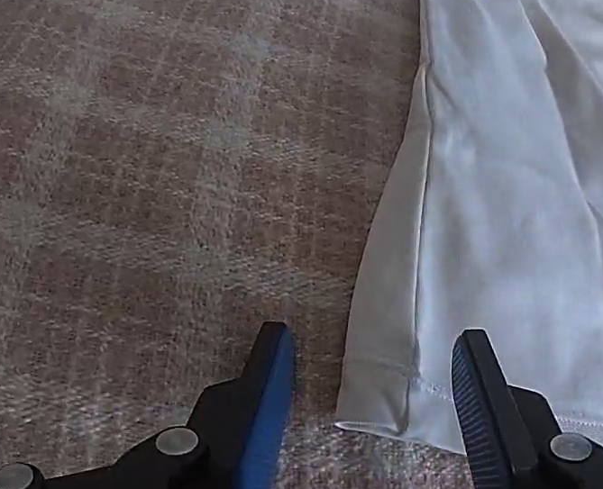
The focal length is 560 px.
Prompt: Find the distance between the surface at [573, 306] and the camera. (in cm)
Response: About 16.0 cm from the camera.

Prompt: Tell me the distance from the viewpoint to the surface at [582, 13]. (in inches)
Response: It's about 10.5 in away.

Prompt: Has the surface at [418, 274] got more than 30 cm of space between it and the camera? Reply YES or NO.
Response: NO

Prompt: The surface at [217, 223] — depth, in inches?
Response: I'd estimate 5.5 in.

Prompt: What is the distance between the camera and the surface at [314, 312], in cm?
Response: 13.7 cm, roughly.

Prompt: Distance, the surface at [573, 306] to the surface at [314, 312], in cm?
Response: My estimate is 8.6 cm.

